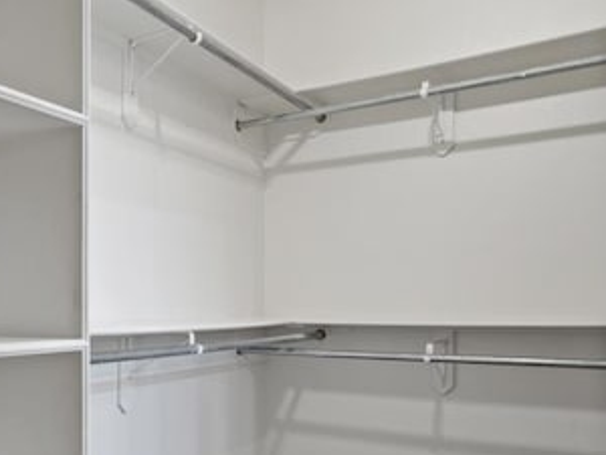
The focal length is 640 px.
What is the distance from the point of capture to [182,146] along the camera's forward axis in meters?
2.62

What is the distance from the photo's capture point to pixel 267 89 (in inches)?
114

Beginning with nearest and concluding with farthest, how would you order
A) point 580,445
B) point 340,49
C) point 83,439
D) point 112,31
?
point 83,439, point 112,31, point 580,445, point 340,49

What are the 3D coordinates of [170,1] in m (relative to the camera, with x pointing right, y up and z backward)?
(-0.53, 0.88, -2.55)

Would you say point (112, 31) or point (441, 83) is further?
point (441, 83)

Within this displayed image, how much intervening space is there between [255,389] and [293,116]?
1302mm

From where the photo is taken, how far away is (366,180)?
310cm

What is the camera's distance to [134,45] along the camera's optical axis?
2326 mm

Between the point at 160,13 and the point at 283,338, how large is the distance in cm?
149

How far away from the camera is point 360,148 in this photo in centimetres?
313

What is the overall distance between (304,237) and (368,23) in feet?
3.28

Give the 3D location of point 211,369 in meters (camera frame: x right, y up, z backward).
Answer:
(-0.40, -0.62, -2.73)

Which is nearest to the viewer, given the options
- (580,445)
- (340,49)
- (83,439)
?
(83,439)

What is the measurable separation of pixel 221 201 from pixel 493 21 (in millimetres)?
1315

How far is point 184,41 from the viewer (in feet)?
7.55

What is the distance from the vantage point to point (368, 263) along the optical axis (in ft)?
9.99

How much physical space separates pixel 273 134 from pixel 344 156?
0.39 meters

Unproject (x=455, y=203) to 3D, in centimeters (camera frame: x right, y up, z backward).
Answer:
(62, 9, -294)

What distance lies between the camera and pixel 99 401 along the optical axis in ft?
6.70

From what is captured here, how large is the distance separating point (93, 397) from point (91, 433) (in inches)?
4.8

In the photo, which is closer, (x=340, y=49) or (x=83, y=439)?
(x=83, y=439)

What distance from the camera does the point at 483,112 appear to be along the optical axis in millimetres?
2941
